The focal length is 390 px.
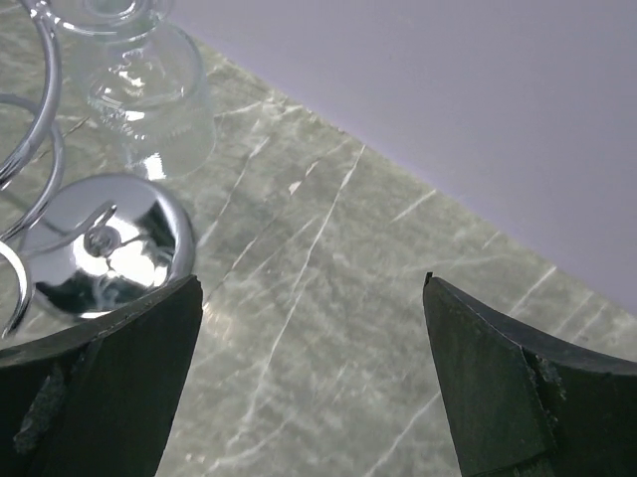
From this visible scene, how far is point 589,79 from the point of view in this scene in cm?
26.2

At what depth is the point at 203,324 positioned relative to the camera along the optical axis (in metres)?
0.35

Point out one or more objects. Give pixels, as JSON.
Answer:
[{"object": "wine glass", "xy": [150, 89]}]

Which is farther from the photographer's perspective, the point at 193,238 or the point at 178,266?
the point at 193,238

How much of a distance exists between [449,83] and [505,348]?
0.973ft

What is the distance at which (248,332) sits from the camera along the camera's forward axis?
35.6 centimetres

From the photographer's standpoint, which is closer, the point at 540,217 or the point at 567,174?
the point at 567,174

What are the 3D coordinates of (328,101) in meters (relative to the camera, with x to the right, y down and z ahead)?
(0.003, -0.147, 0.426)

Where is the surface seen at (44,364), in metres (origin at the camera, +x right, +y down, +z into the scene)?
(-0.050, 0.023, 0.068)

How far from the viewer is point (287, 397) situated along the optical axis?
0.34 m

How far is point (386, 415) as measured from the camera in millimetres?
345

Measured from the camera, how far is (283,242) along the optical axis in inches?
15.27

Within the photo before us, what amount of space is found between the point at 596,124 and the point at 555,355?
27.9 centimetres

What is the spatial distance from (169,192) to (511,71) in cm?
32.1

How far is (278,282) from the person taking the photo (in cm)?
37.4

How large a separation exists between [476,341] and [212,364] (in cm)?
29.5

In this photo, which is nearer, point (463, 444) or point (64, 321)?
point (463, 444)

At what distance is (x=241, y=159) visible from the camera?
413 mm
